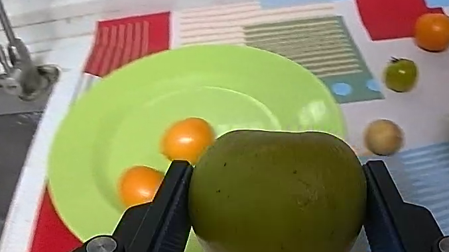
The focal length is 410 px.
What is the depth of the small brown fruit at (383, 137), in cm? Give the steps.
True size ≈ 3.0 cm
Endpoints: (363, 137), (404, 137)
Apparent size = 404 − 363 = 41 px
Depth = focal length × true size / apparent size = 410 × 3.0 / 41 = 30.0 cm
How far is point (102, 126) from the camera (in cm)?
30.4
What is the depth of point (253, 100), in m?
0.331
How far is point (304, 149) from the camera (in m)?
0.102
